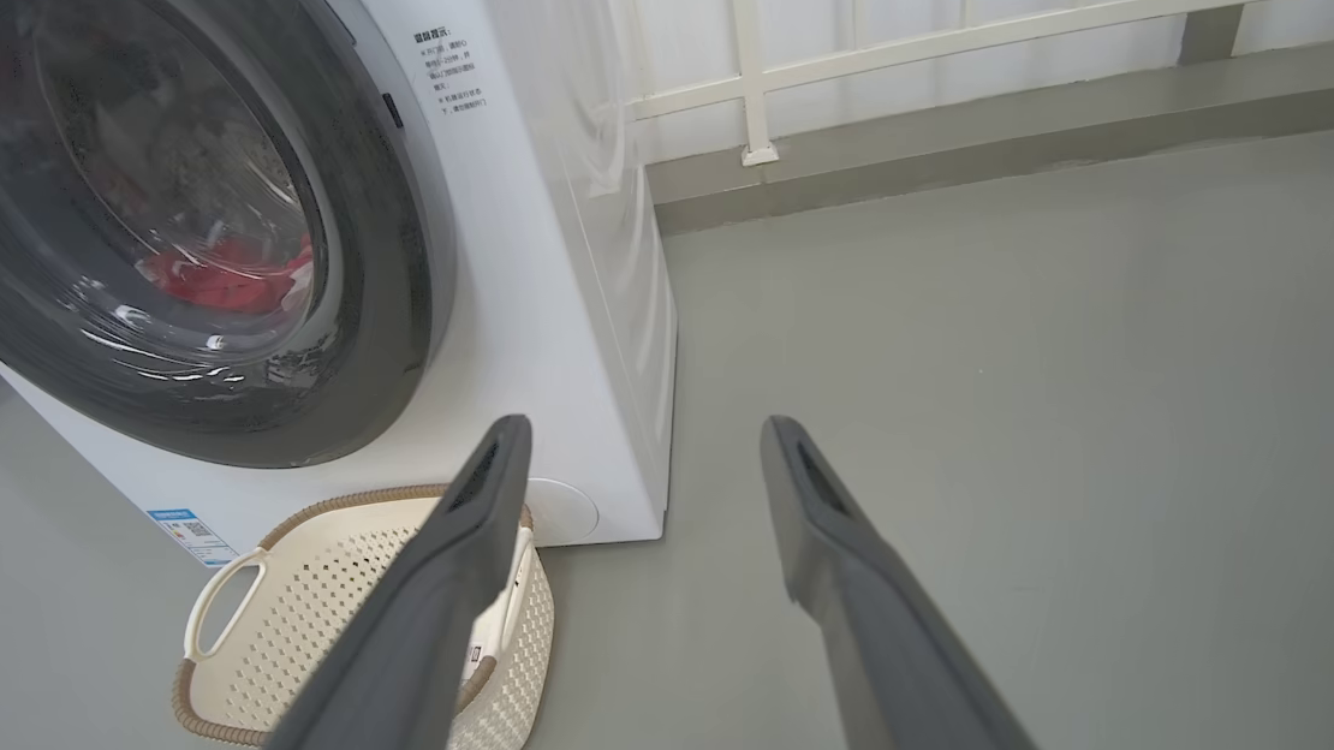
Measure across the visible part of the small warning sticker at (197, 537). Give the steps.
Physical size ≈ 10.2 cm
Edge pixels: (166, 509), (225, 563)
Apparent size = √((225 − 166)² + (563 − 509)²) = 80 px
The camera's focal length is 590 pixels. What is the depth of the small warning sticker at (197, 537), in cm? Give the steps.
Distance = focal length × physical size ÷ apparent size = 590 × 10.2 ÷ 80 = 75.2 cm
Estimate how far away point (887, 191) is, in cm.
116.2
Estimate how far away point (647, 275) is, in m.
0.728
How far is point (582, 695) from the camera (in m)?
0.545
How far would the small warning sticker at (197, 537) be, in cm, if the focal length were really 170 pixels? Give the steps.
Distance = focal length × physical size ÷ apparent size = 170 × 10.2 ÷ 80 = 21.7 cm
